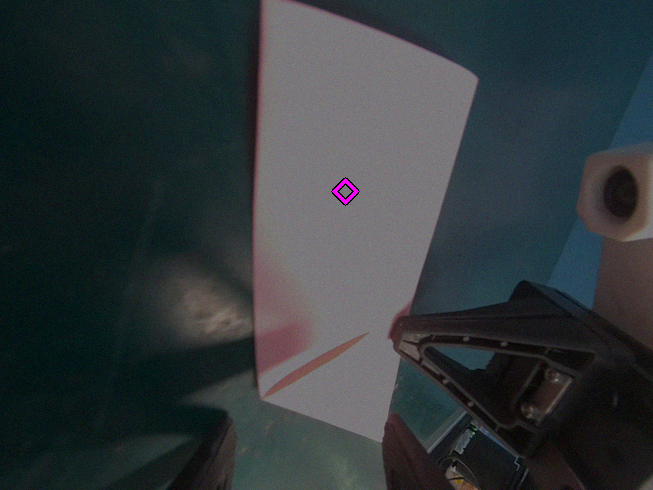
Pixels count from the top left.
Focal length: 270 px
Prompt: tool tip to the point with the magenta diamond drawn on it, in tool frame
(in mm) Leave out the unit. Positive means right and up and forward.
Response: 13, 65, 29

